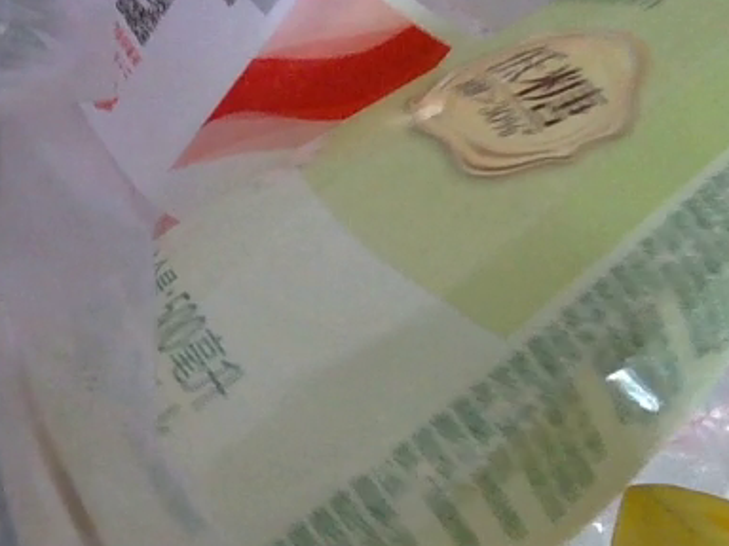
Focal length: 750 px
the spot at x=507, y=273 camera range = 78 mm.
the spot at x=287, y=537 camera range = 69 mm.
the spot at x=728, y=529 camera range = 82 mm.
